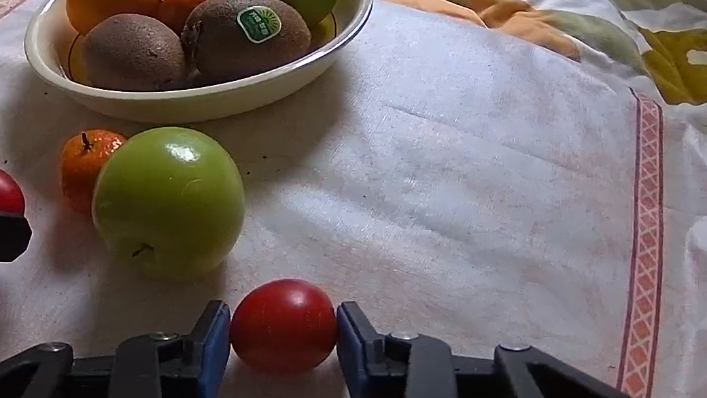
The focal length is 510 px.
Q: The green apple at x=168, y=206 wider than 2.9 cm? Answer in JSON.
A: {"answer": true}
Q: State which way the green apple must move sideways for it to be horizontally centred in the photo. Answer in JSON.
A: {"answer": "right"}
